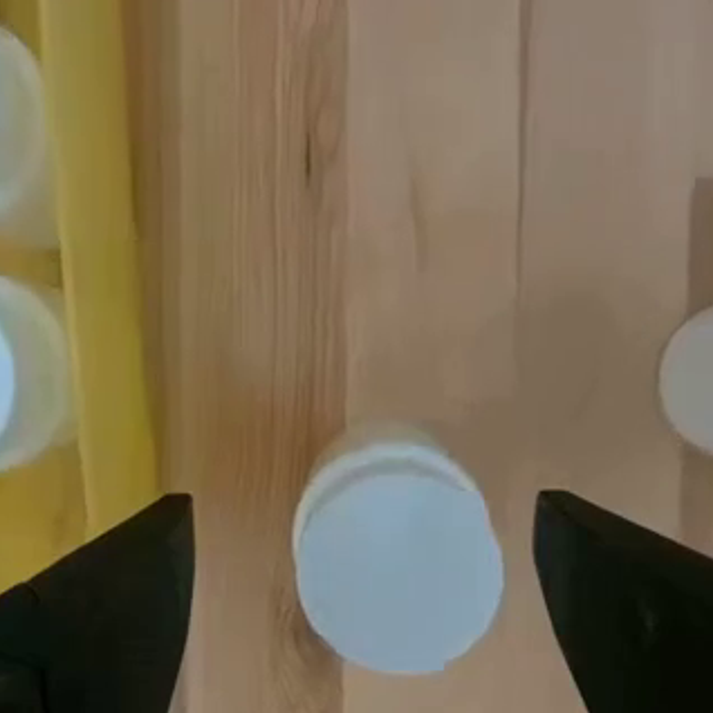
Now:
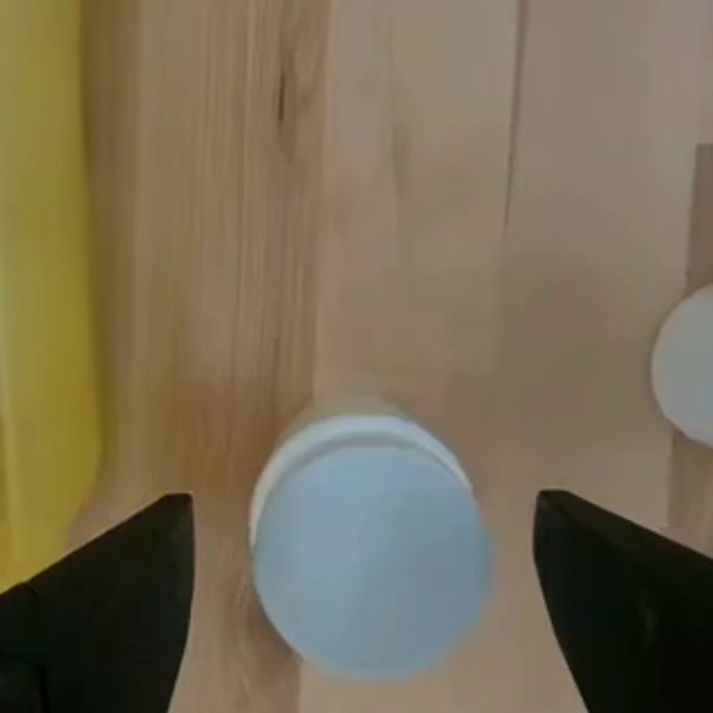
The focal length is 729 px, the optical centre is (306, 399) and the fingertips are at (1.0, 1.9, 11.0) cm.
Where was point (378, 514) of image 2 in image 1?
[404, 533]
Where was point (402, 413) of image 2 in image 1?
[427, 439]
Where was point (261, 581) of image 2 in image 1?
[302, 592]
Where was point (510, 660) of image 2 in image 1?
[531, 661]
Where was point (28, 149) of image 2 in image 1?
[92, 225]
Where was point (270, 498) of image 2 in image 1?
[309, 519]
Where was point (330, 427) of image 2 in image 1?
[361, 455]
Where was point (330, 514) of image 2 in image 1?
[363, 533]
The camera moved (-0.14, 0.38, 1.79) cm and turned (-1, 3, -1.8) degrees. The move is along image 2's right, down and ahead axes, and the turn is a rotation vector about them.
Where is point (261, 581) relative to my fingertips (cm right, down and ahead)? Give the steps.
In image 1: (302, 592)
Lens distortion: small
Without the rotation = (302, 592) rotated by (1, -3, 1.8) degrees = (258, 578)
Parallax in x = 258 - 261 = -3 px, too small to triangulate
Estimated depth ~ 10.8 cm
Right of the camera = (x - centre x) * depth / focal length = (261 - 306) * 10.8 / 729 = -0.7 cm
Down from the camera = (y - centre y) * depth / focal length = (581 - 399) * 10.8 / 729 = 2.7 cm
Offset = (right, down, depth) - fingertips = (-0.7, 2.7, 10.8) - (1.0, 1.9, 11.0) = (-1.7, 0.8, -0.2) cm
Would closing now pinch that exact spot? yes
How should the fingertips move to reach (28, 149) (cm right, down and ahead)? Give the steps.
In image 1: (92, 225)
Lens distortion: small
Without the rotation = (92, 225) rotated by (1, -3, 1.8) degrees = (55, 201)
Parallax in y = 201 - 149 = 52 px
Pixels from centre = 201 - 399 = -198 px
Depth = (focal length * move down - pixels from centre * move ahead) / parallax = (729 * 0.38 - (-198) * 1.79) / 52 = (277.02 - (-354.42)) / 52 = 631.44 / 52 = 12.1 cm
Right of the camera = (x - centre x) * depth / focal length = (28 - 306) * 12.1 / 729 = -4.6 cm
Down from the camera = (y - centre y) * depth / focal length = (149 - 399) * 12.1 / 729 = -4.1 cm
Offset = (right, down, depth) - fingertips = (-4.6, -4.1, 12.1) - (1.0, 1.9, 11.0) = (-5.6, -6.0, 1.1) cm
Would closing now pinch that exact spot? no
